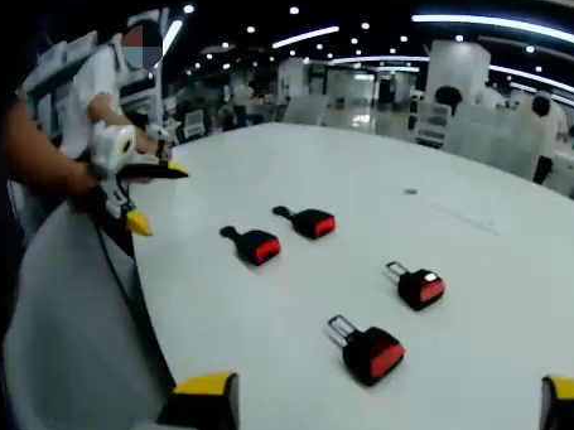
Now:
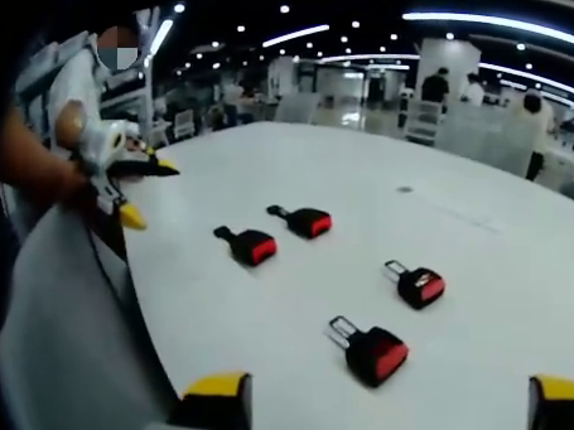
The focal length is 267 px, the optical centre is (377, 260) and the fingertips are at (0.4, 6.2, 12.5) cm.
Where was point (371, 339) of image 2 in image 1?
[368, 339]
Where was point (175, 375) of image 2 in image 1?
[178, 370]
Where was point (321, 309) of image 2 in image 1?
[320, 308]
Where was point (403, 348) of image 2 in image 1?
[398, 348]
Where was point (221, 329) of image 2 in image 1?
[224, 327]
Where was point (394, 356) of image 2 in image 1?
[390, 356]
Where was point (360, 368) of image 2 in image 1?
[356, 368]
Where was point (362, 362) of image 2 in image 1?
[359, 361]
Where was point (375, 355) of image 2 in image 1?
[372, 354]
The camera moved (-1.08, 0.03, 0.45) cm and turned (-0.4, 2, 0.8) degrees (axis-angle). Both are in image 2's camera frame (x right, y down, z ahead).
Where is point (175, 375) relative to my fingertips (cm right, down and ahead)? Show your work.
Same point in image 1: (178, 370)
Lens distortion: large, but it has little effect on this depth
With the camera's turn undone = (178, 370) rotated by (0.4, -2, -0.8) degrees = (165, 374)
Parallax in x = 165 - 175 = -10 px
Pixels from centre = 165 - 377 = -212 px
Depth = (focal length · move right - pixels from centre · move ahead) / parallax = (267 · (-1.08) - (-212) · 0.45) / (-10) = (-288.36 - (-95.4)) / (-10) = -192.96 / (-10) = 19.3 cm
Right of the camera ≈ -20.4 cm
Down from the camera ≈ 11.6 cm
Offset = (right, down, depth) - fingertips = (-20.4, 11.6, 19.3) - (0.4, 6.2, 12.5) = (-20.8, 5.4, 6.8) cm
Between the fingers? no
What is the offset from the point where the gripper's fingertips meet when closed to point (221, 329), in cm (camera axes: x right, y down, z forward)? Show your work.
Same point in image 1: (224, 327)
Lens distortion: too large to triangulate
Estimated depth ≈ 26.0 cm
Right of the camera ≈ -17.9 cm
Down from the camera ≈ 7.9 cm
Offset = (right, down, depth) - fingertips = (-17.9, 7.9, 26.0) - (0.4, 6.2, 12.5) = (-18.3, 1.7, 13.5) cm
Between the fingers? no
